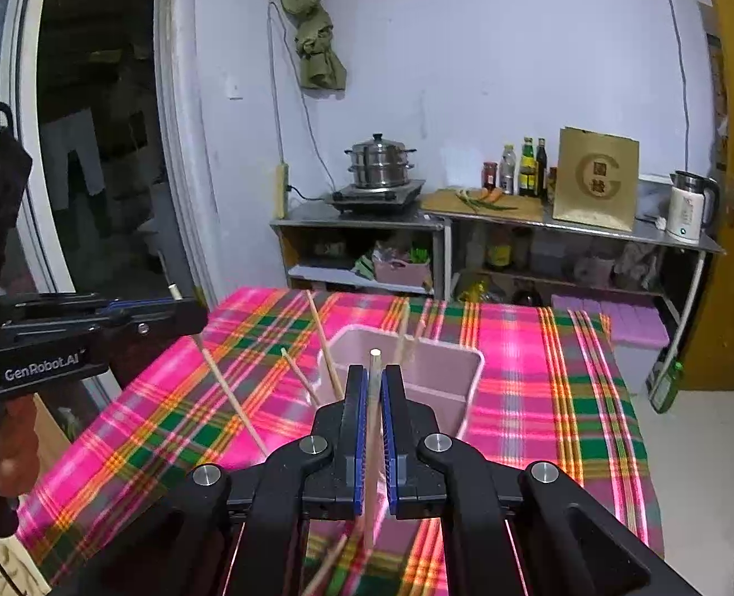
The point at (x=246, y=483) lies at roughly 7 centimeters from the camera.
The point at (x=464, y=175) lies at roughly 148 centimeters from the camera.
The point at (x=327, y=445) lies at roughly 8 centimeters from the camera.
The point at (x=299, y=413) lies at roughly 44 centimeters from the camera.
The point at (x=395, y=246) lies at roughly 135 centimeters from the camera.
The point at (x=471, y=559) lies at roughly 5 centimeters from the camera.
